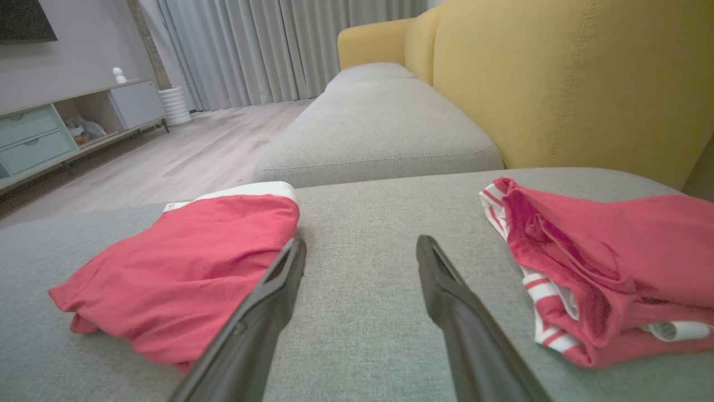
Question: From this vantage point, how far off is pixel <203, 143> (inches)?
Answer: around 85.2 inches

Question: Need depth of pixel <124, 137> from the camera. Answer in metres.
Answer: around 2.630 metres

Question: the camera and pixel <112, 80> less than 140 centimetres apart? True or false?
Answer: false

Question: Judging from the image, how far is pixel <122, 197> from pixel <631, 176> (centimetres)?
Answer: around 192.7 centimetres

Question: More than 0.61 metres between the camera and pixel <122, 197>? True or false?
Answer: true

